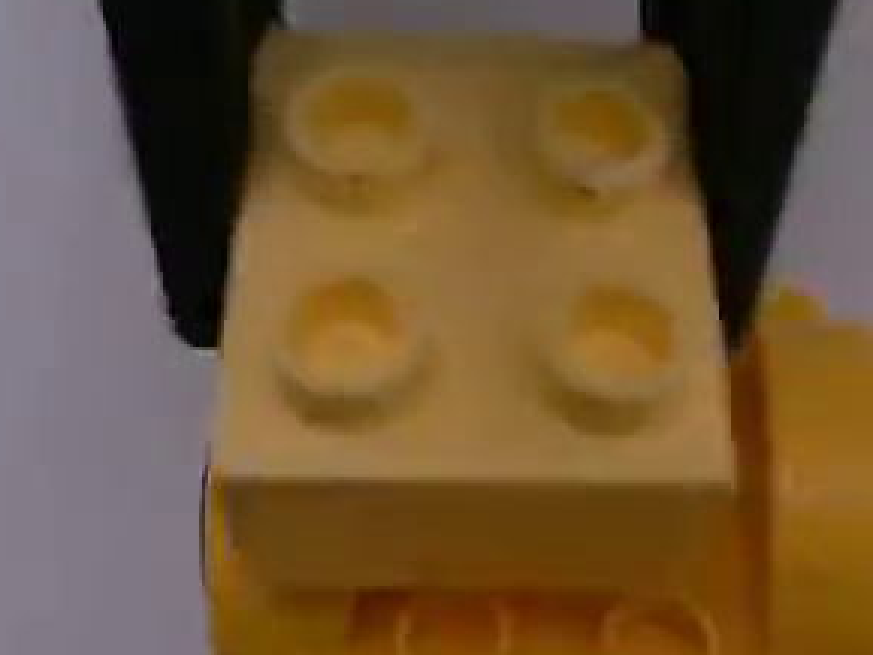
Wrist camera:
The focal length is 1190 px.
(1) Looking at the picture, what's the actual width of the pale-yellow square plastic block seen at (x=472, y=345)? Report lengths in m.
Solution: 0.03 m
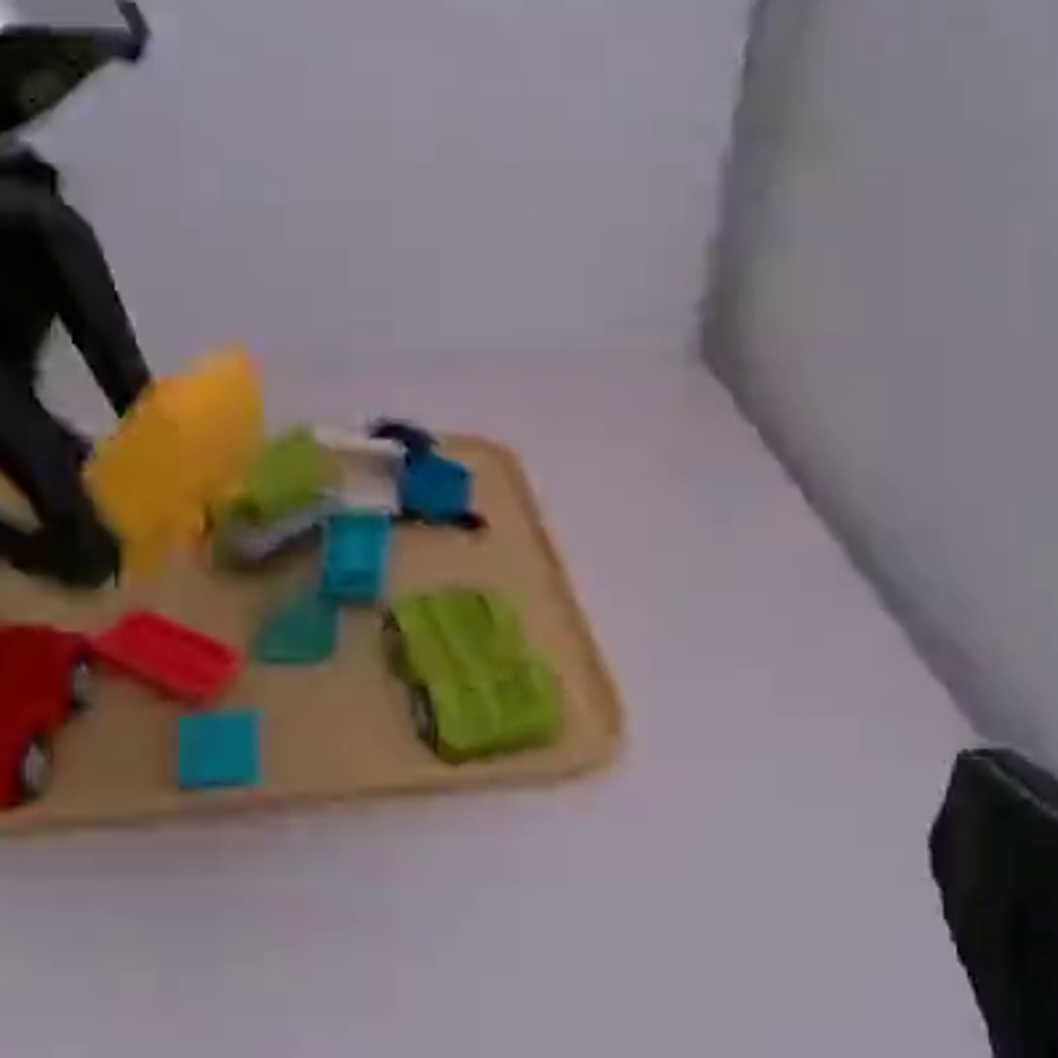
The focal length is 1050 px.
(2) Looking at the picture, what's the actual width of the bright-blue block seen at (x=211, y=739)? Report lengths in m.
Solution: 0.03 m
